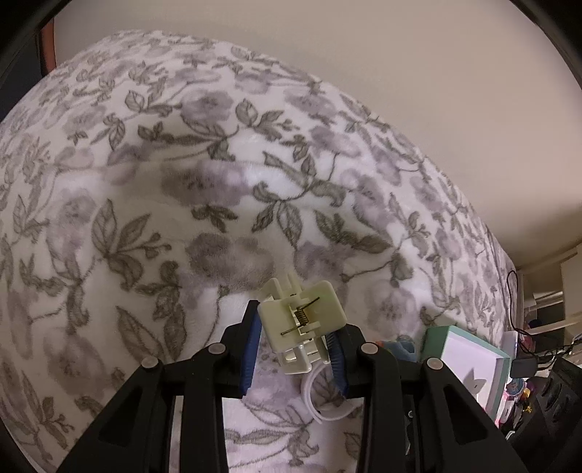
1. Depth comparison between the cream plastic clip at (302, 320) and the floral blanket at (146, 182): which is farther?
The floral blanket is further away.
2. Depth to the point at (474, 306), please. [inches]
9.7 inches from the camera.
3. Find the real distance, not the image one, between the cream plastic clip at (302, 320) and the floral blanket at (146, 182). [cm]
Best guess: 15.8 centimeters.
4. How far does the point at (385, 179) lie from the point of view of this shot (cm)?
I'd estimate 24.5 centimeters.
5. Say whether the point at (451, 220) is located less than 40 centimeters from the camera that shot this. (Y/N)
Y
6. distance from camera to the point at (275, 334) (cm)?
Close to 8.9 centimeters.
